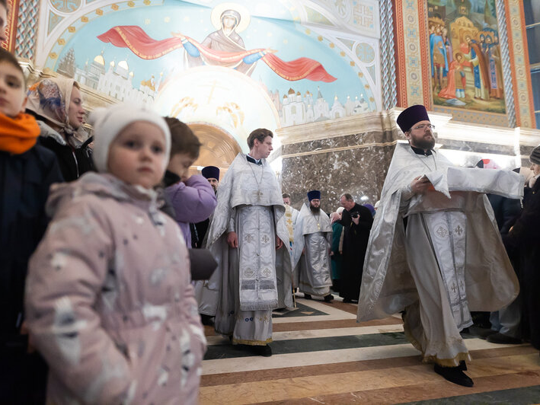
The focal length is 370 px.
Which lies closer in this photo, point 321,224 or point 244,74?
point 321,224

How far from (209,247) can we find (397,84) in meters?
7.24

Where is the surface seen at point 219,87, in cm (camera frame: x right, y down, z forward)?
(-142, -324, 1033)

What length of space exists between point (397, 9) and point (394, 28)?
45cm

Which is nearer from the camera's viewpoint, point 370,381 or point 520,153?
point 370,381

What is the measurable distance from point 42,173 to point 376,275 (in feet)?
7.75

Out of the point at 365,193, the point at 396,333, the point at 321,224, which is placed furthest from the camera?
the point at 365,193

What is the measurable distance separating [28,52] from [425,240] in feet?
22.3

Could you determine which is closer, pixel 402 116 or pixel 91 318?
pixel 91 318

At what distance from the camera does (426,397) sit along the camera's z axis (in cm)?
215

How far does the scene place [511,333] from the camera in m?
3.48

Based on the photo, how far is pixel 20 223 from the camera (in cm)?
98

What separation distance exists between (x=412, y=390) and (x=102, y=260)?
2.18m

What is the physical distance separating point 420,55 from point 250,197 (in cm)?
763

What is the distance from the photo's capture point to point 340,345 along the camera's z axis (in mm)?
3331

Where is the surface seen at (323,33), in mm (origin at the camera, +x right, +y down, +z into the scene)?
(1302, -4160, 9113)

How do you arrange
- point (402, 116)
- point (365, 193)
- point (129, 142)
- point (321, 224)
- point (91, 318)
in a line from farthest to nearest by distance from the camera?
point (365, 193), point (321, 224), point (402, 116), point (129, 142), point (91, 318)

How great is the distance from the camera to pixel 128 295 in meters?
0.82

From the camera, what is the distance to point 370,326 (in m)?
4.21

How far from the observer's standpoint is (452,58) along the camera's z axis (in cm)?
933

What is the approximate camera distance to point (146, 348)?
811 mm

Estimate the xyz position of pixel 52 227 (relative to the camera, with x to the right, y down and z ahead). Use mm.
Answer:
(-454, 52, 756)

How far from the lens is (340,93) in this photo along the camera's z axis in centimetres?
921
